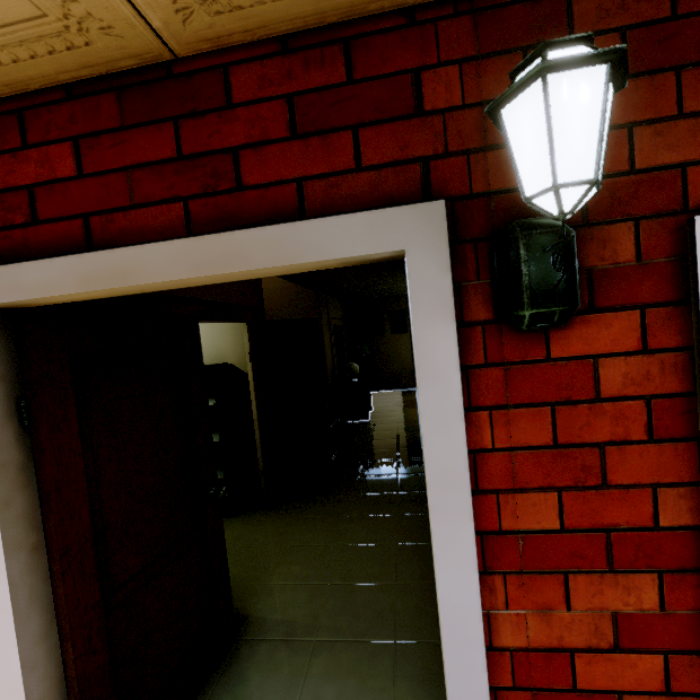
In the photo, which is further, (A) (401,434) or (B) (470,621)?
(A) (401,434)

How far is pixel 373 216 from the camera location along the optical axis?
1.04 metres

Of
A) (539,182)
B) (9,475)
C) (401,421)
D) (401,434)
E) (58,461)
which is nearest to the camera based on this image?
(539,182)

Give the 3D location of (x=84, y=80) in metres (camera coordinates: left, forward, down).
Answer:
(0.87, 1.18, -0.88)

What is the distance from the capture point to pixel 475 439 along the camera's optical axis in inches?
42.6

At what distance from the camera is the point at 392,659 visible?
208cm

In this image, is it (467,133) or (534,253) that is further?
(467,133)

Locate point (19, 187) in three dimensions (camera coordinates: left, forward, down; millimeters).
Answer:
(1130, 1242, -556)

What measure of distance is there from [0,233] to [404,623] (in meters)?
2.87

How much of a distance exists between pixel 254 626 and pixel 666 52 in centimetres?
338

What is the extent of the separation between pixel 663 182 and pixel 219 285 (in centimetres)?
305

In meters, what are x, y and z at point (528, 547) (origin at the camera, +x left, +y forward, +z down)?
(-0.54, 1.08, 0.59)

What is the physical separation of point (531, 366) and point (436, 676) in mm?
1941

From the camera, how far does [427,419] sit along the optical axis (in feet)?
3.48

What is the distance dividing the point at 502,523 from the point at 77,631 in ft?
5.63

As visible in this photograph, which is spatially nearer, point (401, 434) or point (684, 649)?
point (684, 649)

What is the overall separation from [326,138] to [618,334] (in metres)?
1.02

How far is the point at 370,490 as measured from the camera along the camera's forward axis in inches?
169

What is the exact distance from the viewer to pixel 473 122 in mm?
1026

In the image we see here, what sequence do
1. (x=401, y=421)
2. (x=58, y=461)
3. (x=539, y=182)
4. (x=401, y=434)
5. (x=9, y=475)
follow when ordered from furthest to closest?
(x=401, y=421), (x=401, y=434), (x=58, y=461), (x=9, y=475), (x=539, y=182)

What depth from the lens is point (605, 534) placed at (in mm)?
1047

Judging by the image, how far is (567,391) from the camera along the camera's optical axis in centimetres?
104

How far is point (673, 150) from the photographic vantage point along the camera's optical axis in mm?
960
